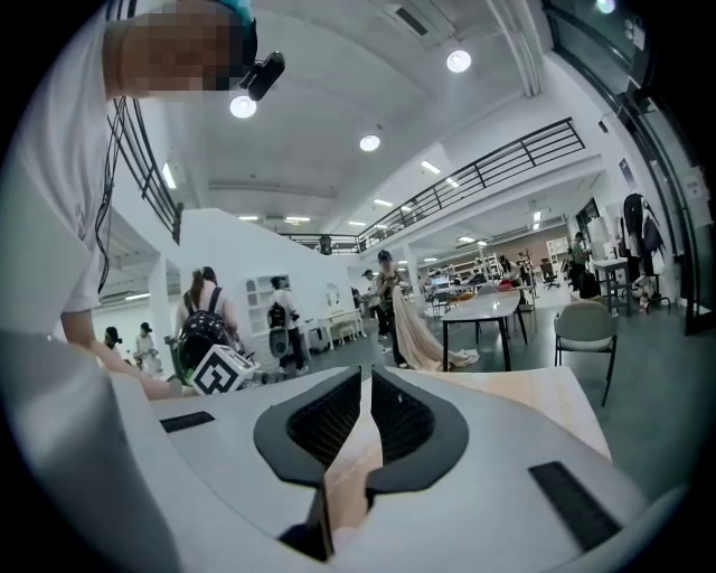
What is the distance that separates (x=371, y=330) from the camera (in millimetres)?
4720

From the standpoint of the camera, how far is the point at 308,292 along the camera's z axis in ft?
12.497

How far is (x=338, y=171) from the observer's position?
5539 millimetres

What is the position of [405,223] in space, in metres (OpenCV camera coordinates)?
(1.209, -1.957, 5.166)

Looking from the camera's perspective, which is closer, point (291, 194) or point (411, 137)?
point (411, 137)

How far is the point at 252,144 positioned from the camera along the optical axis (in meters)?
3.392

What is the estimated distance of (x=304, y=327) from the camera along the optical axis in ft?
11.492

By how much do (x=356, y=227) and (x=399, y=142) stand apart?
5.597 m

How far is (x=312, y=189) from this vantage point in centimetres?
619.2

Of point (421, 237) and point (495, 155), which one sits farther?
point (421, 237)

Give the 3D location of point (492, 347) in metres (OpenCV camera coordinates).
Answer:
(1.720, 0.873, 1.933)

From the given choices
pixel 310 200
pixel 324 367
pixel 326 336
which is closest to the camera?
pixel 324 367

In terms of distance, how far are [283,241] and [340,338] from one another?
8.788ft

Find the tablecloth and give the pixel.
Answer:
[355,453]

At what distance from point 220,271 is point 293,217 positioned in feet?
18.175

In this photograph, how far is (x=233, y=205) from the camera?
5.326 meters

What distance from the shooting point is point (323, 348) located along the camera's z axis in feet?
11.710

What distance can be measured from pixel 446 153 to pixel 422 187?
10.434 ft
